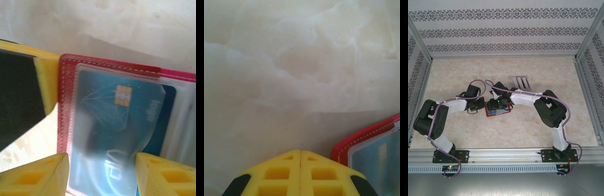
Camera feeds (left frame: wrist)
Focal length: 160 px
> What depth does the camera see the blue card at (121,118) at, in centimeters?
Around 9.4 cm.
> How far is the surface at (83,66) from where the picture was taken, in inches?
Around 3.9 in.
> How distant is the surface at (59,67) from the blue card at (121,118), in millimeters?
Around 50 mm.
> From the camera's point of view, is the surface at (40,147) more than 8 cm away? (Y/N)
Y.
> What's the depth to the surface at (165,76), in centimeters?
Around 8.2 cm.
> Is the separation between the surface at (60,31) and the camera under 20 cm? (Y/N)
Y.
